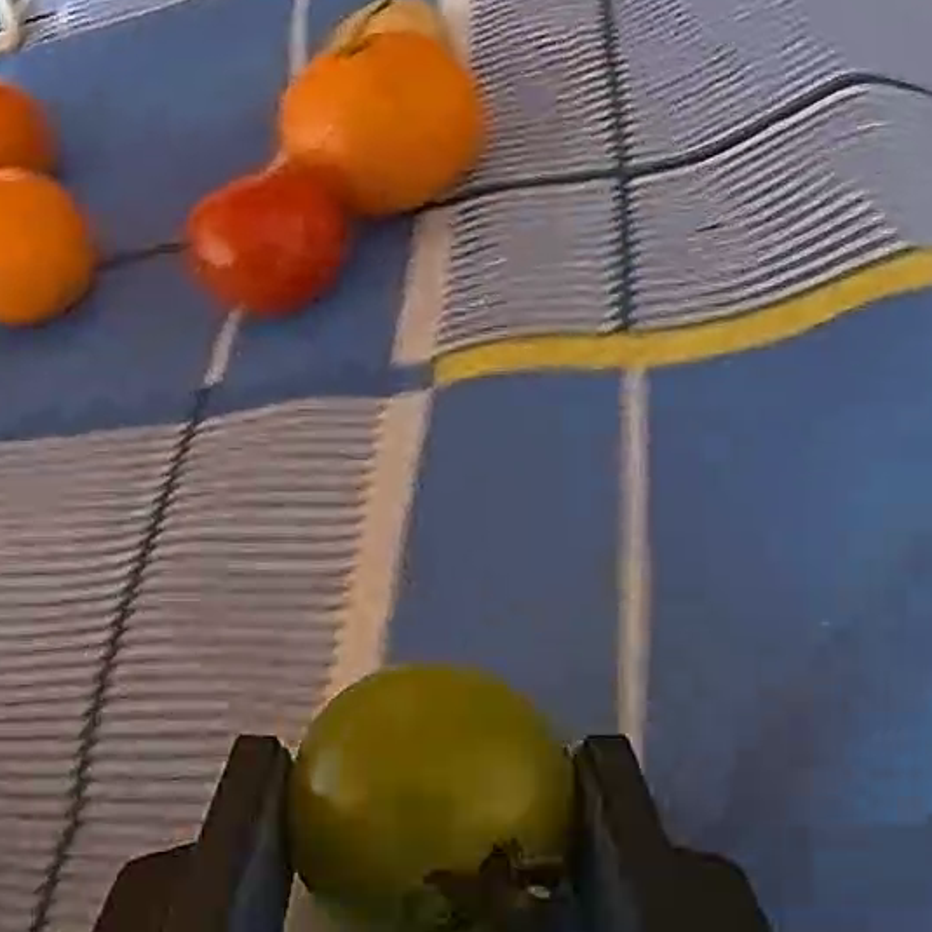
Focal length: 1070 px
Edge to edge, how wide is the red tomato near <262, 241> in centimetres? No need to be exact. Tell me briefly. It's about 3 cm across.
In terms of distance to the camera, which is greater: the red tomato near <262, 241> or the green tomato near <436, 800>? Tell me briefly. The red tomato is further.
